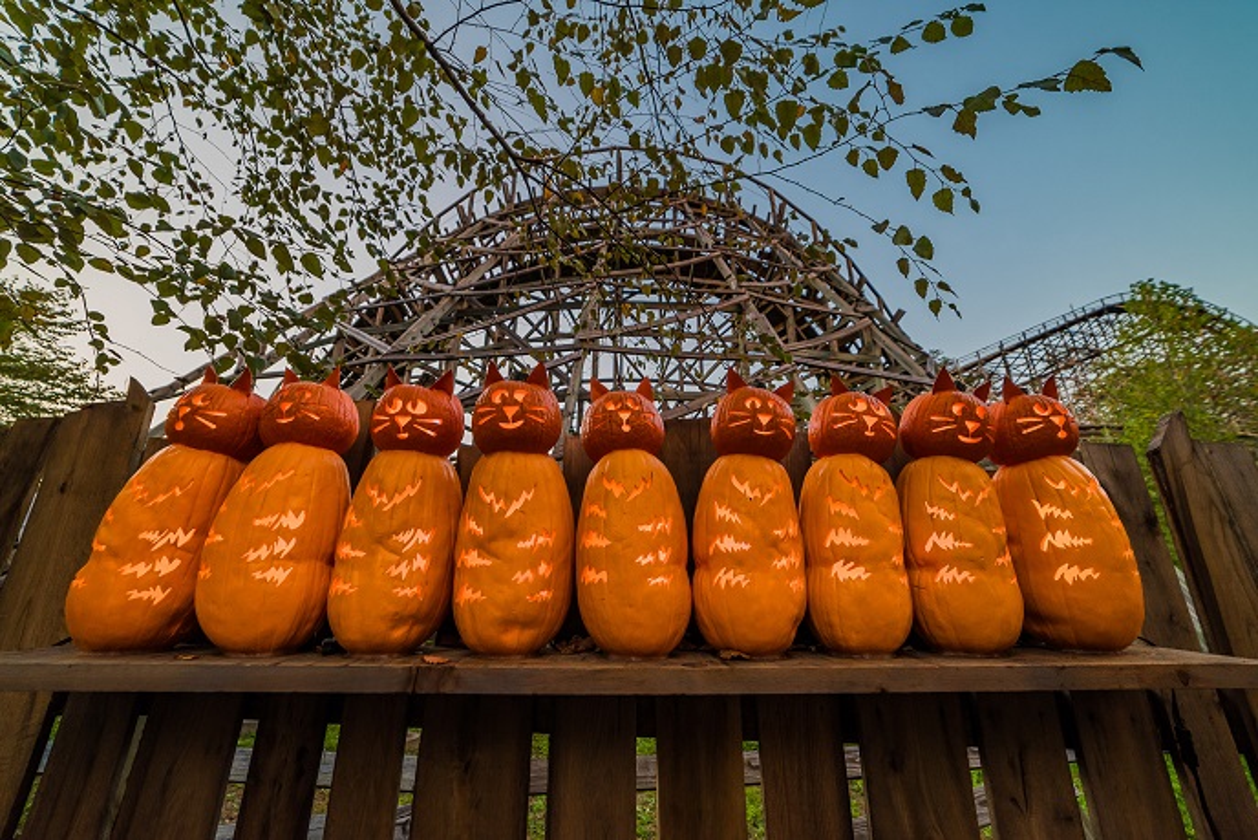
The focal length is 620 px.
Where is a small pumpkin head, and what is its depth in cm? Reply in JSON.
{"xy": [309, 414], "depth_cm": 140.5}
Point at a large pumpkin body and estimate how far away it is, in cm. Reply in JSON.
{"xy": [633, 557], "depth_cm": 128.3}
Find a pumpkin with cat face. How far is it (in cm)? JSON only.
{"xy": [512, 524], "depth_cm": 130.7}
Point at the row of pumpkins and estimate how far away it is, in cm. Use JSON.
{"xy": [629, 535], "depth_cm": 129.8}
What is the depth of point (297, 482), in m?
1.34
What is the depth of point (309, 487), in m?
1.35
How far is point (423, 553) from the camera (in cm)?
131.8
